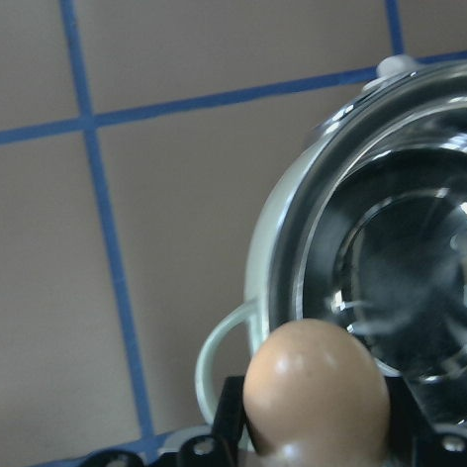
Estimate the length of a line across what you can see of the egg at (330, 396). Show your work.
True size ≈ 4.4 cm
Opposite edges: (243, 396), (388, 396)
Size in pixels = 388 - 243 = 145 px
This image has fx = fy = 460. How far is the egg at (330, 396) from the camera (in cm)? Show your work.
Depth = focal length * true size / size in pixels = 460 * 4.4 / 145 = 14.0 cm
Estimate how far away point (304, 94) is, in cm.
35.0
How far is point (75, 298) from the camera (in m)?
0.338
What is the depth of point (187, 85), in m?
0.342
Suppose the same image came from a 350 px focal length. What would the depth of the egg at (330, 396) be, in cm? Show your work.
Depth = focal length * true size / size in pixels = 350 * 4.4 / 145 = 10.6 cm
